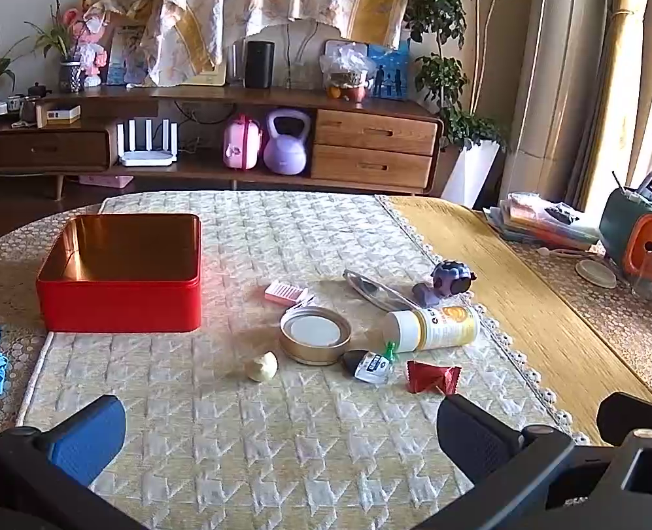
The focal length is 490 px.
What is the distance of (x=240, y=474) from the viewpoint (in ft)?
1.17

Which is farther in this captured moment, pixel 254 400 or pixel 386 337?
pixel 386 337

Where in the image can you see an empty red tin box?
(121, 282)

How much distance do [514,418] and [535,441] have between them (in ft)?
1.31

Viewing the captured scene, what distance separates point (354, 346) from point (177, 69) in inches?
69.80

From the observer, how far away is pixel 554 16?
167.5 cm

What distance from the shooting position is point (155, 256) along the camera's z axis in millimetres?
632

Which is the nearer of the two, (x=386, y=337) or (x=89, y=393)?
(x=89, y=393)

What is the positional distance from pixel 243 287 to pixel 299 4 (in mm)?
1616

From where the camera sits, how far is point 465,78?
1.95 meters

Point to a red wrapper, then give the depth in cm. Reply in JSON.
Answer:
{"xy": [433, 375], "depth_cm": 47.0}

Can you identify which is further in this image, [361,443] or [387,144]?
[387,144]

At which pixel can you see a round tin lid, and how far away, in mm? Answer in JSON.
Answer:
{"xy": [315, 334], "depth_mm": 504}

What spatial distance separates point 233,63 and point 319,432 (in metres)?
1.91

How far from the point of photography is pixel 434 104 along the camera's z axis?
206.5 centimetres

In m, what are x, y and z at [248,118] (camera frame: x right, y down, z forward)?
(-0.307, -0.599, 1.925)

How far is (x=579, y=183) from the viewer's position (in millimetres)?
1839

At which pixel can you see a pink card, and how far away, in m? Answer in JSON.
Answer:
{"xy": [286, 294], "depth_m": 0.590}

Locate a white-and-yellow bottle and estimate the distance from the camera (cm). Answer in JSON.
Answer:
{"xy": [431, 329], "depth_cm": 50.8}

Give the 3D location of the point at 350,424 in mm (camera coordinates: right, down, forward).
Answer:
(23, 140, 419)

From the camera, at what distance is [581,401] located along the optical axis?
47.9cm

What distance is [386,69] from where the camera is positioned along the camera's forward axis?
207.1cm

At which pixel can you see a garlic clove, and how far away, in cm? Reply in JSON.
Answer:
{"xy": [263, 367], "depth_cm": 44.6}
